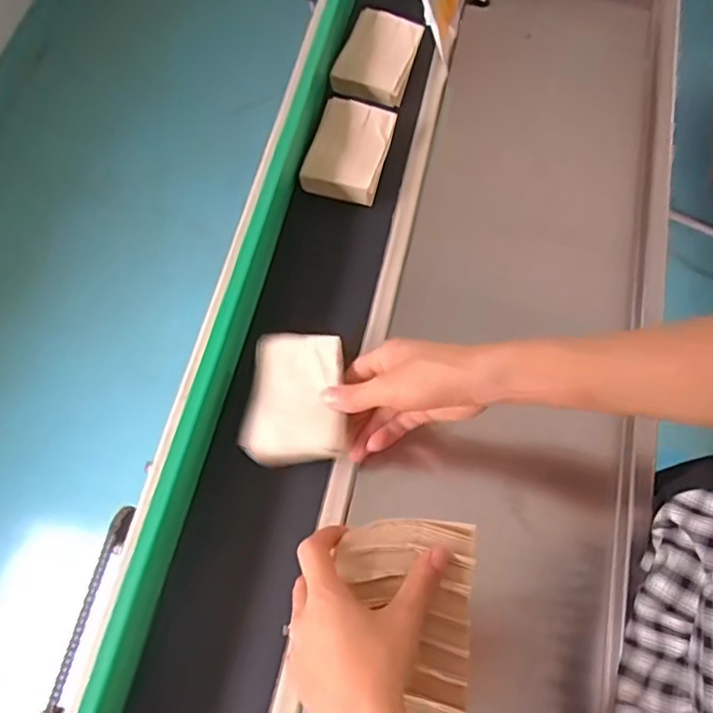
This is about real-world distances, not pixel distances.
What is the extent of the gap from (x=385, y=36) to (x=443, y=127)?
0.505ft

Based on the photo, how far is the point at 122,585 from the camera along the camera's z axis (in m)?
0.506

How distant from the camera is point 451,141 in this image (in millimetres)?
857

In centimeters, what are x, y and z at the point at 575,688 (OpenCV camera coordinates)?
(19.5, 29.6, 49.9)

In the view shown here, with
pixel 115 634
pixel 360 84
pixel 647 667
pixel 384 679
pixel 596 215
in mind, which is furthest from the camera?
pixel 596 215

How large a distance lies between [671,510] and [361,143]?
1.513 ft

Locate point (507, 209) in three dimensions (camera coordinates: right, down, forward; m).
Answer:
(0.233, -0.222, 0.939)

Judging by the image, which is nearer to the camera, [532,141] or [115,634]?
[115,634]

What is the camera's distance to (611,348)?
0.391 metres

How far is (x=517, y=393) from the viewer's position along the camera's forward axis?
1.382 ft

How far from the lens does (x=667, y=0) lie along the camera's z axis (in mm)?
788

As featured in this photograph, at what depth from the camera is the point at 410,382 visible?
0.434 metres

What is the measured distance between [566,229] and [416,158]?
0.399 m

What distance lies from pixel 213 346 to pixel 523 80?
21.78 inches

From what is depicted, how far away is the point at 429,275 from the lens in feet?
3.411

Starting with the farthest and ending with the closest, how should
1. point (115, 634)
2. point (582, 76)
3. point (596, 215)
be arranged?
point (596, 215)
point (582, 76)
point (115, 634)

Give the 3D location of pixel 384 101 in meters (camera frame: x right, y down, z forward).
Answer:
(0.032, -0.275, 0.694)

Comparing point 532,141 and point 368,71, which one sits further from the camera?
point 532,141

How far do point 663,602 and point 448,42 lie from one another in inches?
24.86

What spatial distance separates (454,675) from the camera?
0.380 meters

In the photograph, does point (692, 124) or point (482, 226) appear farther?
point (692, 124)

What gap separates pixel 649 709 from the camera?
0.349 metres

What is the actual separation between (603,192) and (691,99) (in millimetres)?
1037
